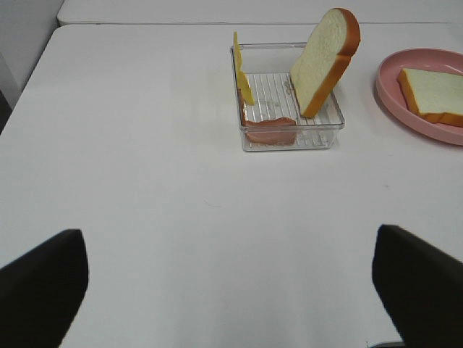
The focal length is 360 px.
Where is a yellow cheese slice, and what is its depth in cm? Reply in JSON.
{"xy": [241, 80], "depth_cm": 52.2}
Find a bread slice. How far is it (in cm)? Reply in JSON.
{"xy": [317, 70], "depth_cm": 49.2}
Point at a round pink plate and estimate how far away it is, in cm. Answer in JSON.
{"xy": [441, 61], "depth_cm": 59.7}
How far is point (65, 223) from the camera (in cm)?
40.0
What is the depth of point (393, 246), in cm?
10.9
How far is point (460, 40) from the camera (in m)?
0.672
